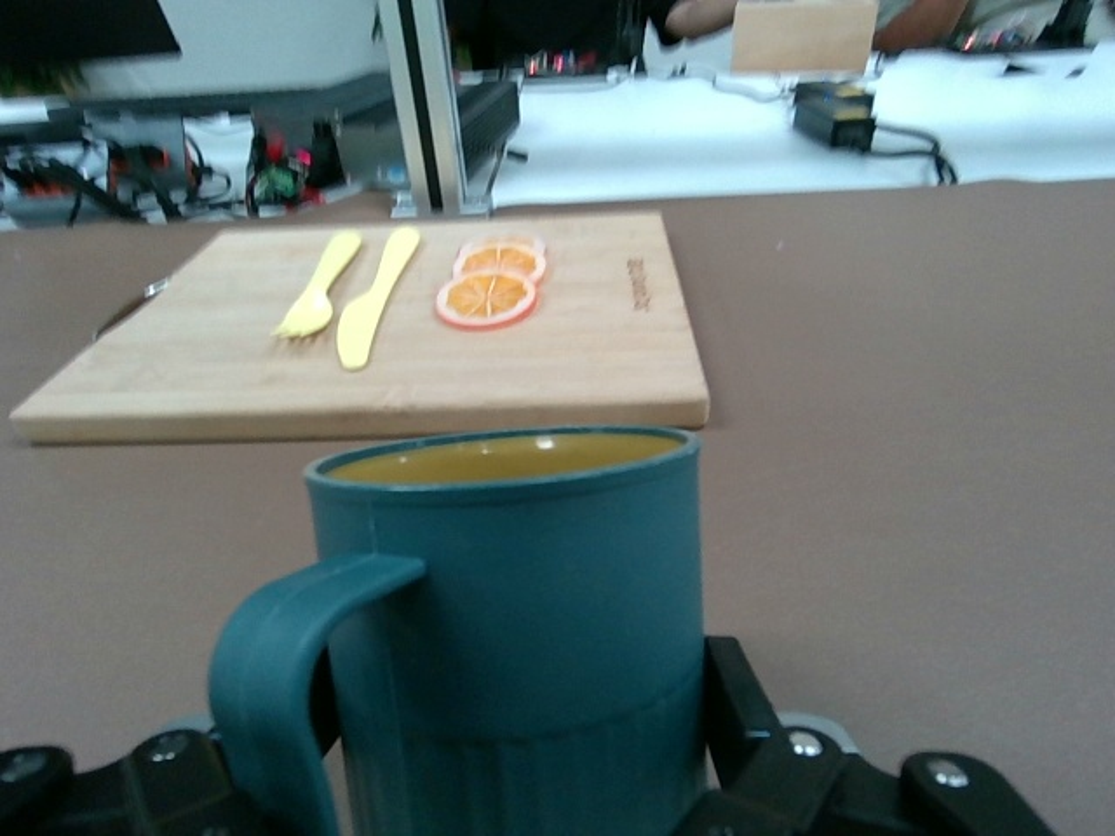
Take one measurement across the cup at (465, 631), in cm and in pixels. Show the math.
Physical size: about 8.1 cm
Endpoints: (223, 631), (702, 631)
Size in pixels = 702 - 223 = 479 px
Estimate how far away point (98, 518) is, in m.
0.278
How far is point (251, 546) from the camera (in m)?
0.261
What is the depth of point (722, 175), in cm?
62.4
